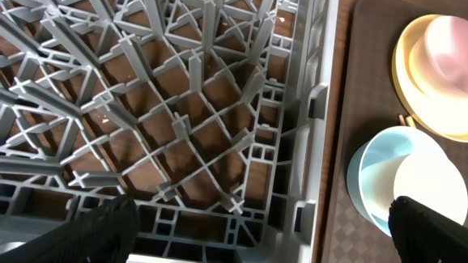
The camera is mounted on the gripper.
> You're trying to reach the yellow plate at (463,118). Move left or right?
right
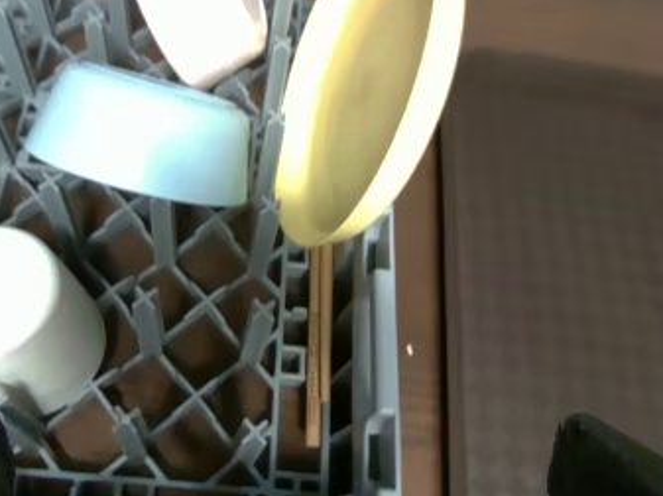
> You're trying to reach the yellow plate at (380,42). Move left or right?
right
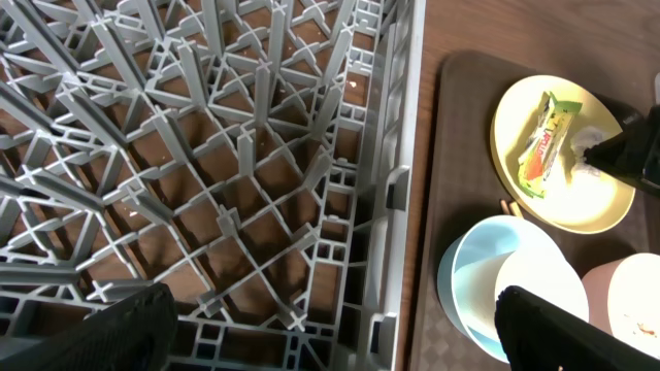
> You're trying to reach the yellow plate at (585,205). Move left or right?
right
